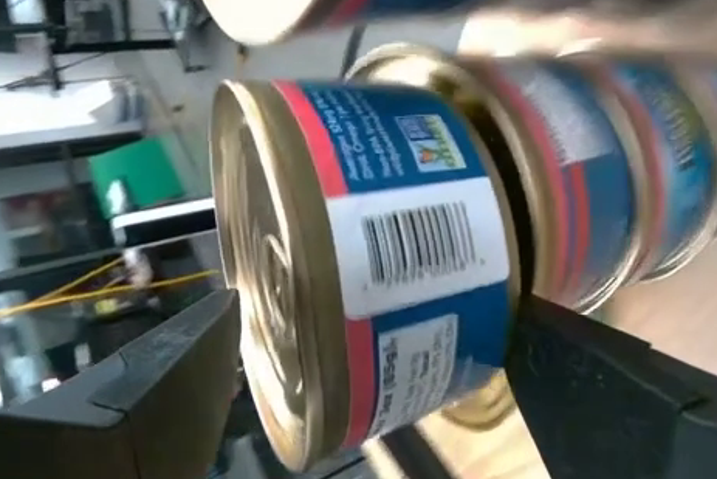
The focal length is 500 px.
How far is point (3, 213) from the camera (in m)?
3.863
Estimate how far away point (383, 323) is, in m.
0.083
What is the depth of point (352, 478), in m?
2.729
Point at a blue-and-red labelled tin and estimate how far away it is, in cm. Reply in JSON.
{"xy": [426, 253], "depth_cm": 8.5}
